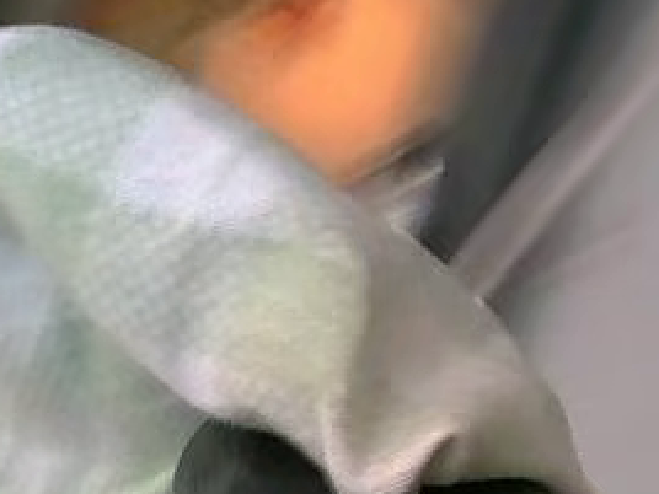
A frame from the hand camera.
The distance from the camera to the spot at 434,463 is 2.6 inches.
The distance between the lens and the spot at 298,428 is 2.7 inches.
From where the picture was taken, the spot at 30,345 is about 4.1 inches away.
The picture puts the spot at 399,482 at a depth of 2.6 inches.
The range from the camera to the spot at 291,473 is 2.6 inches.
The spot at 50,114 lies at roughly 3.5 inches from the camera.
